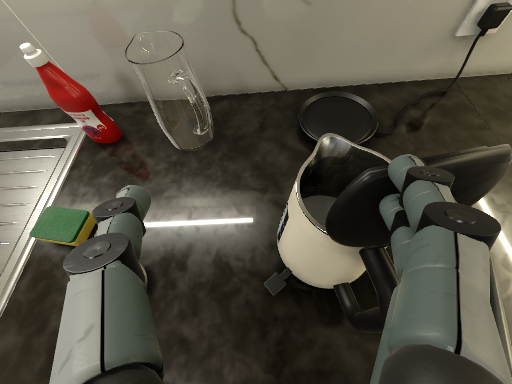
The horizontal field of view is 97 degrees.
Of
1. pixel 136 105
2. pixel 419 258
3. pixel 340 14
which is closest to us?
pixel 419 258

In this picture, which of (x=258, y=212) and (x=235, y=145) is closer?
(x=258, y=212)

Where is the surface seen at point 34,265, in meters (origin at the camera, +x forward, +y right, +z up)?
(0.427, -0.420, -0.139)

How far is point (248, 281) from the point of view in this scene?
38.5 centimetres

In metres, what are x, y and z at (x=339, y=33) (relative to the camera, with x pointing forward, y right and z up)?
(0.499, 0.185, 0.351)

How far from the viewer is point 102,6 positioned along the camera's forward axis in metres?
0.448

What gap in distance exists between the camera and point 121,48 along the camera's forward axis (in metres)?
0.518

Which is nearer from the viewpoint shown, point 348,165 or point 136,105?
point 348,165

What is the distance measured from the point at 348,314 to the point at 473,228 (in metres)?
0.293

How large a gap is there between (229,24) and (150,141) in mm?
321

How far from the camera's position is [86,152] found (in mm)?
561

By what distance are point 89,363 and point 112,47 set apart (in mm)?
664

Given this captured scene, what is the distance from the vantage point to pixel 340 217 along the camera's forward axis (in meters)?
0.148

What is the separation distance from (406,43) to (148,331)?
70.5 cm

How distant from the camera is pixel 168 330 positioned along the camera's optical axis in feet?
1.176

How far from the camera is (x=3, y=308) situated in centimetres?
39.2

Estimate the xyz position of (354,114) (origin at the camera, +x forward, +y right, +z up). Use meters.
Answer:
(0.535, 0.234, 0.184)

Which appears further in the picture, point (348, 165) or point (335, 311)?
point (335, 311)

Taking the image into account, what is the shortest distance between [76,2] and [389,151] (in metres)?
0.707

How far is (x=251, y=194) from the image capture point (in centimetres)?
46.8

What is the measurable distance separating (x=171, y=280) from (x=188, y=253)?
0.052 metres

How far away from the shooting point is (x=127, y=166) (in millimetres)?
529

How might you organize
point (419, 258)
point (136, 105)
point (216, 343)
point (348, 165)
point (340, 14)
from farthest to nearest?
point (136, 105)
point (340, 14)
point (216, 343)
point (348, 165)
point (419, 258)
